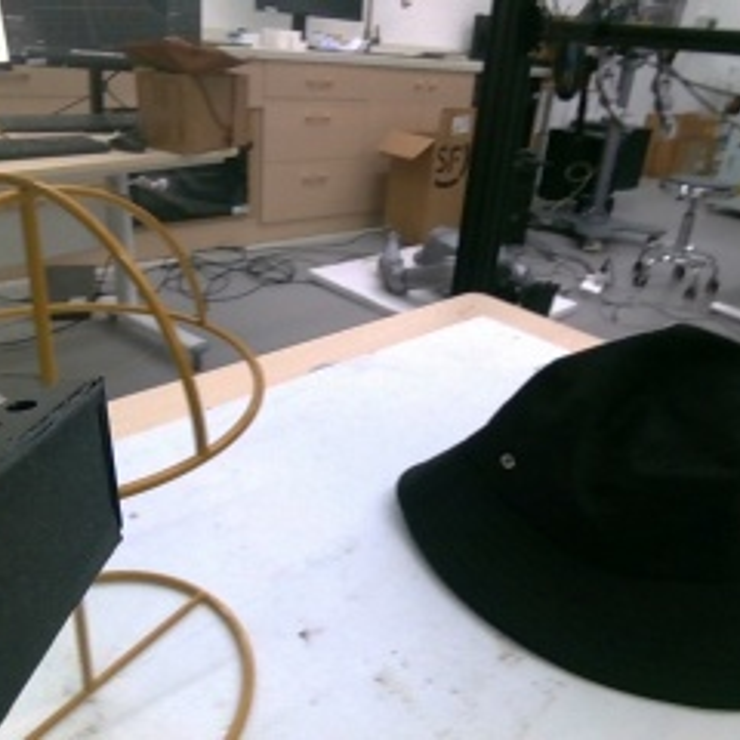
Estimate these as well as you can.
Can you estimate how wide the cardboard box near (192, 103) actually is in meters? Answer in a sentence.
Answer:
I'd say 0.17 meters.
How long is the cardboard box near (192, 103) at its longest point in meters? Answer in a sentence.
Answer:
It's about 0.25 meters long.
